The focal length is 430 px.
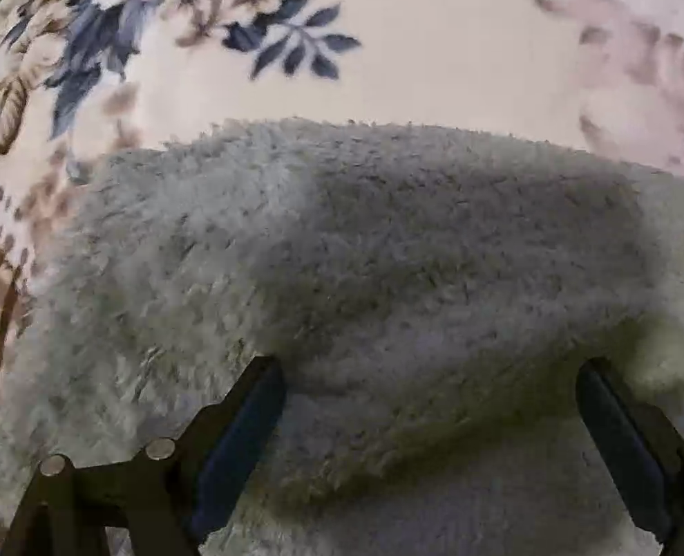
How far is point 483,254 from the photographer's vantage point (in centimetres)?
11.5

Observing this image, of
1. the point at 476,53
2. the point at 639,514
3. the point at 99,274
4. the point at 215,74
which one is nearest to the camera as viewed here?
the point at 639,514

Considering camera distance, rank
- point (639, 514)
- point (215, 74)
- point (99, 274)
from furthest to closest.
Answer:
1. point (215, 74)
2. point (99, 274)
3. point (639, 514)

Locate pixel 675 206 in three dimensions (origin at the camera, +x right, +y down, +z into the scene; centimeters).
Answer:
(11.3, -2.3, 11.1)

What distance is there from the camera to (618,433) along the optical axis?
0.250ft

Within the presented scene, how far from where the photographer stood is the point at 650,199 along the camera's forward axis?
0.11 metres

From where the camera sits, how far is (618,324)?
10.7cm

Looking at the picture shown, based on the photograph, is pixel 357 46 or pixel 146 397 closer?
pixel 146 397

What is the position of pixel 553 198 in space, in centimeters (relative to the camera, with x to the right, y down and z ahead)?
(6.4, -2.4, 11.6)

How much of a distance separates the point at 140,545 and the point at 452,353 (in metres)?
0.09

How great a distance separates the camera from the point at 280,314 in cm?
12.1

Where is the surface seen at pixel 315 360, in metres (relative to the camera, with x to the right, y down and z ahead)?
(-0.008, 0.023, 0.117)

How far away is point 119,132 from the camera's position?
19.0 cm

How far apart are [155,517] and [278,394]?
0.06m

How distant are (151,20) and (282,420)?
0.23 meters

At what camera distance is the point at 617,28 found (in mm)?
145

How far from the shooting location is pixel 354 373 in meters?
0.12

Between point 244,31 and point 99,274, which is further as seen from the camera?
point 244,31

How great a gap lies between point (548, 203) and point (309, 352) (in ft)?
0.27

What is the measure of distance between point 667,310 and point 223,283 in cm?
14.0

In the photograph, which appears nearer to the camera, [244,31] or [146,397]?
[146,397]

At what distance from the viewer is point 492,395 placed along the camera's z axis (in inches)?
4.30

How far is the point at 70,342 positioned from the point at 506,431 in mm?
145
